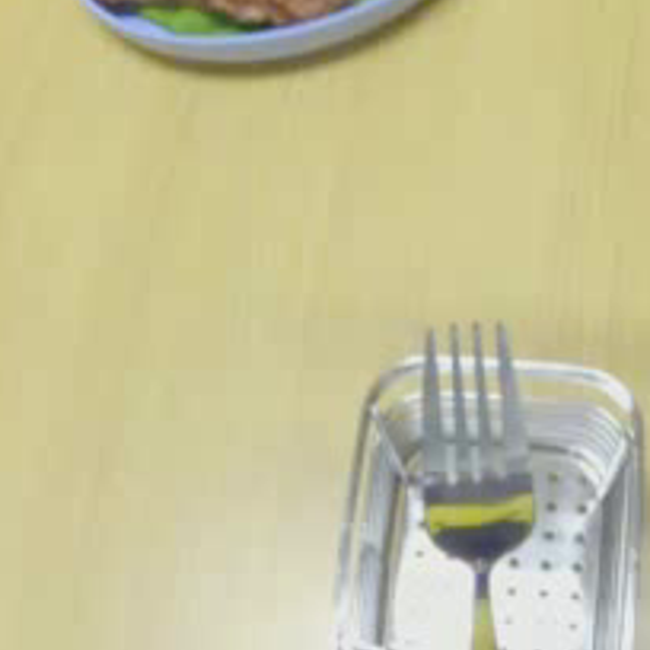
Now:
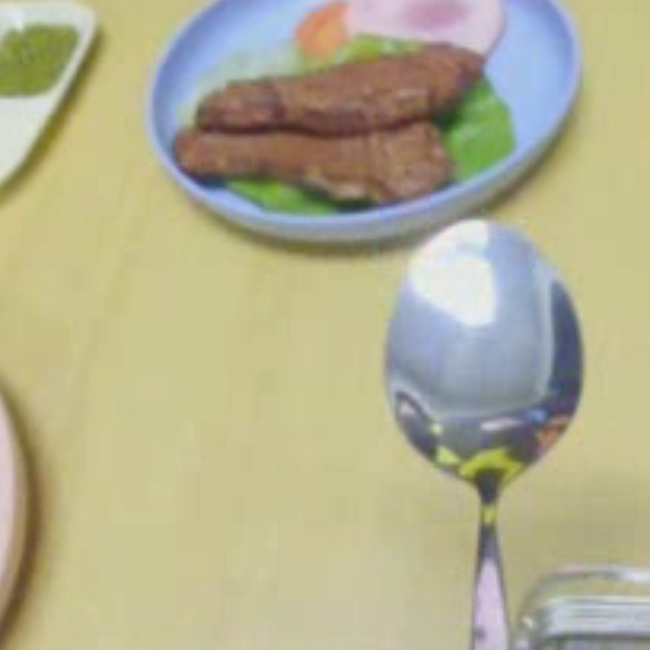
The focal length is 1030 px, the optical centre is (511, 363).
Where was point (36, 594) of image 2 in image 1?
out of view
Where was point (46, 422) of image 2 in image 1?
out of view
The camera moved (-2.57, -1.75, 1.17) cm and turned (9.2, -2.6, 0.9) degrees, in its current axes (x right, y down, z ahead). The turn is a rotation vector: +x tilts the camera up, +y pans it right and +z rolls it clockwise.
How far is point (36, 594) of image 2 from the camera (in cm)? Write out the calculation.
Match in image 1: out of view, so can't triangulate
Estimated depth ≈ 35.7 cm
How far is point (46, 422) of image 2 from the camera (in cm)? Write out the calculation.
Match in image 1: out of view, so can't triangulate
Estimated depth ≈ 39.9 cm
